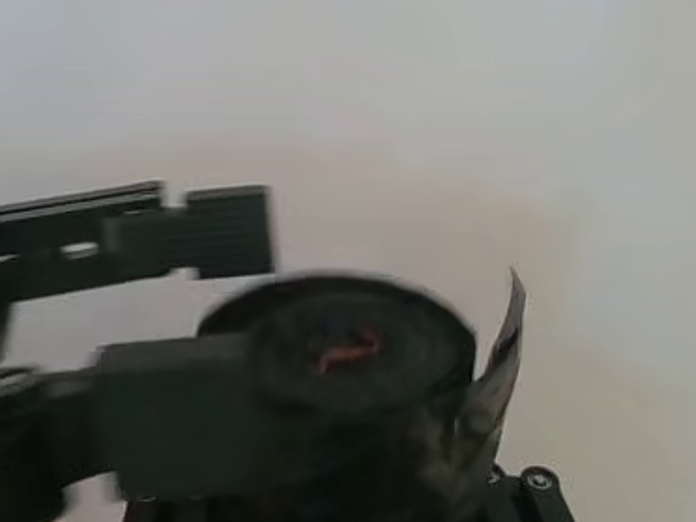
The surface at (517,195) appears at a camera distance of 227 millimeters.
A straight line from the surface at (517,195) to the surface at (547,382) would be 65 millimeters long.
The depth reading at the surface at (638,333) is 232 millimeters.
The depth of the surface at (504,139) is 222 millimeters.
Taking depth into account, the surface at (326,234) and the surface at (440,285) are 42 millimeters apart.
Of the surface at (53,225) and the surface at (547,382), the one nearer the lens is the surface at (53,225).
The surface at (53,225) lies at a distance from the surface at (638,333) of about 176 millimeters.
